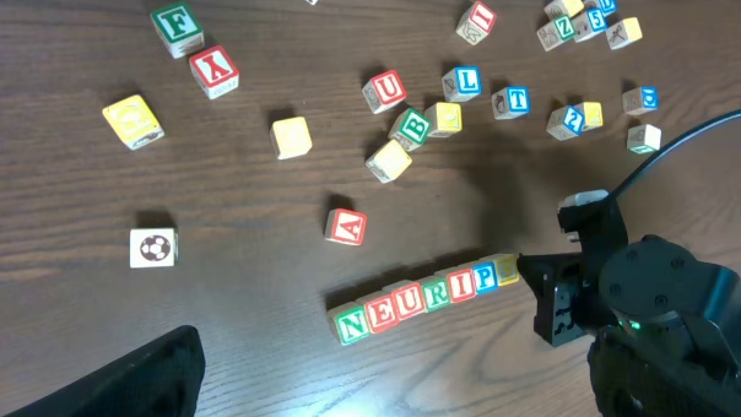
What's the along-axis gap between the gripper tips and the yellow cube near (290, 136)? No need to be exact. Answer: 28 centimetres from the fingertips.
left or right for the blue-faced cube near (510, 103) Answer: Right.
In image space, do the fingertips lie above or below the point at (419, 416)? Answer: The fingertips appear above the point at (419, 416) in the image.
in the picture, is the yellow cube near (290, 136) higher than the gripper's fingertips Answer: Yes.
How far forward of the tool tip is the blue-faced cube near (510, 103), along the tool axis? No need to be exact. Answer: 40 centimetres from the fingertips.
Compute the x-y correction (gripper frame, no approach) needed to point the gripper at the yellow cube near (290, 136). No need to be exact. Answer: Go 9 centimetres left and 3 centimetres down.
